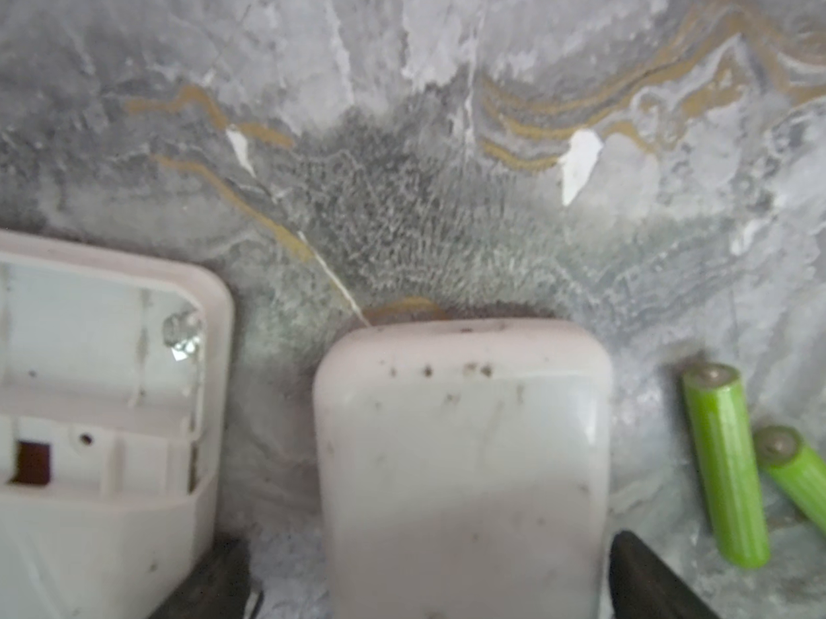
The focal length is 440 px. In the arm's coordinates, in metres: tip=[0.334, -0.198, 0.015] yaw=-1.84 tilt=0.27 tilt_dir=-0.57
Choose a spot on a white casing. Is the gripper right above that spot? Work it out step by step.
White casing: at (15, 348)
Where the gripper would land: (423, 564)
Gap right in the picture ≈ -0.072 m
Gap up in the picture ≈ 0.046 m
Picture right, in the arm's axes = (cos(yaw), sin(yaw)) = (cos(-1.84), sin(-1.84)) = (-0.266, -0.964)
Picture up, in the arm's axes = (-sin(yaw), cos(yaw)) = (0.964, -0.266)
Move = gap right · picture right + gap up · picture up = -0.072 · (-0.266, -0.964) + 0.046 · (0.964, -0.266) = (0.063, 0.057) m
Target = tip + move = (0.334, -0.198) + (0.063, 0.057) = (0.397, -0.141) m
Length of the move = √(0.063² + 0.057²) = 0.085 m
Lined up (within 0.02 m)? 0.085 ≥ 0.02, so no
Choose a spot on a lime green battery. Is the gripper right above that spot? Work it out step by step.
Lime green battery: at (712, 381)
Where the gripper would land: (423, 564)
Gap right in the picture ≈ 0.060 m
Gap up in the picture ≈ 0.036 m
Picture right, in the arm's axes = (cos(yaw), sin(yaw)) = (cos(-1.84), sin(-1.84)) = (-0.266, -0.964)
Picture up, in the arm's axes = (-sin(yaw), cos(yaw)) = (0.964, -0.266)
Move = gap right · picture right + gap up · picture up = 0.060 · (-0.266, -0.964) + 0.036 · (0.964, -0.266) = (0.019, -0.067) m
Target = tip + move = (0.334, -0.198) + (0.019, -0.067) = (0.353, -0.265) m
Length of the move = √(0.019² + (-0.067)²) = 0.070 m
Lined up (within 0.02 m)? 0.070 ≥ 0.02, so no
